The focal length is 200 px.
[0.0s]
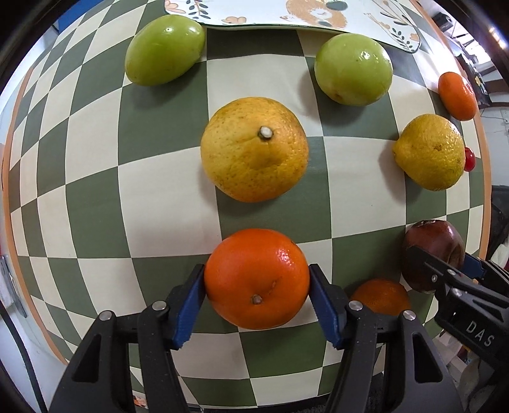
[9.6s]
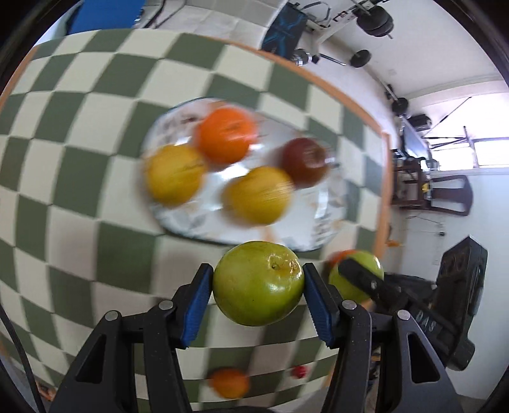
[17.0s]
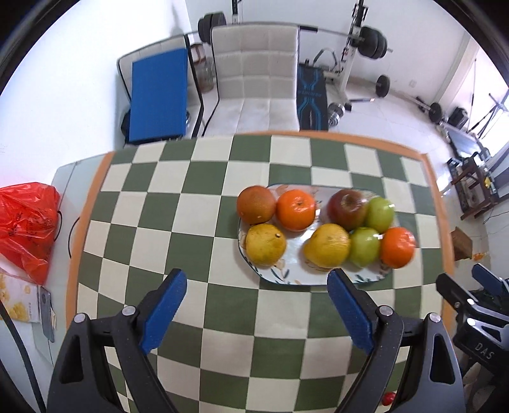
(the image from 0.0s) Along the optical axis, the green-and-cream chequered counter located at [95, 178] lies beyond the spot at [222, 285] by 3 cm.
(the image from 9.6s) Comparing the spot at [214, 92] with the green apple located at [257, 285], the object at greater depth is the spot at [214, 92].
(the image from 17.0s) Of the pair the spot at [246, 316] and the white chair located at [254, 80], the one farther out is the white chair located at [254, 80].
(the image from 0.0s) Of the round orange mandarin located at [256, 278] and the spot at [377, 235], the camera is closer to the round orange mandarin located at [256, 278].
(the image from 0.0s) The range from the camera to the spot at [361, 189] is 13 cm.
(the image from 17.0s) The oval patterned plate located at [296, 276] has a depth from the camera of 26 cm.
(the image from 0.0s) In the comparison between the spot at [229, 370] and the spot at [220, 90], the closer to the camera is the spot at [220, 90].
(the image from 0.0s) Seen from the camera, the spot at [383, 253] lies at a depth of 14 cm.
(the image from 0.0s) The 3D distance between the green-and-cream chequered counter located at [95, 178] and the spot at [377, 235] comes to 25 cm.
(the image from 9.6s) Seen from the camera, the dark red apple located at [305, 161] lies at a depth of 20 cm.
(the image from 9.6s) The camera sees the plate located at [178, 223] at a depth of 18 cm.
